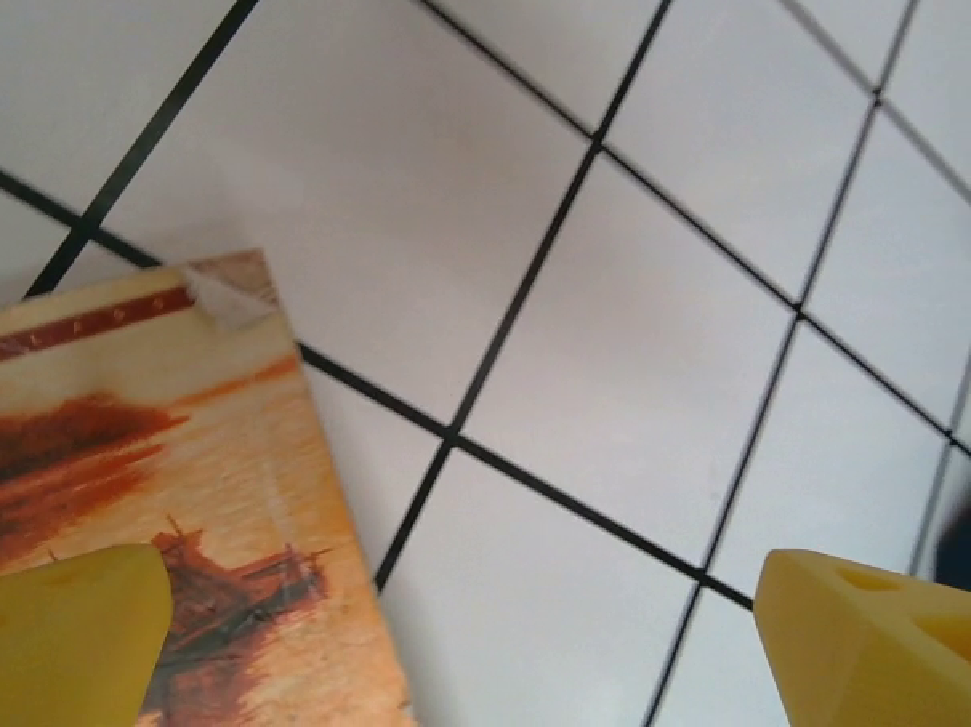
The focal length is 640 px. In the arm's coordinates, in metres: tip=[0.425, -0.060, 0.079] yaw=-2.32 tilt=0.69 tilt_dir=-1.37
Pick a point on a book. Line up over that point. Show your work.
Book: pixel (128, 410)
Where the gripper would land: (340, 505)
Gap right in the picture ≈ -0.047 m
Gap up in the picture ≈ 0.024 m
Picture right, in the arm's axes = (cos(yaw), sin(yaw)) = (cos(-2.32), sin(-2.32)) = (-0.681, -0.732)
Picture up, in the arm's axes = (-sin(yaw), cos(yaw)) = (0.732, -0.681)
Move = gap right × picture right + gap up × picture up = -0.047 × (-0.681, -0.732) + 0.024 × (0.732, -0.681) = (0.050, 0.018) m
New position = tip + move = (0.425, -0.060) + (0.050, 0.018) = (0.475, -0.042) m
Length of the move = √(0.050² + 0.018²) = 0.053 m
Lined up before moving (within 0.02 m)? 0.053 ≥ 0.02, so no
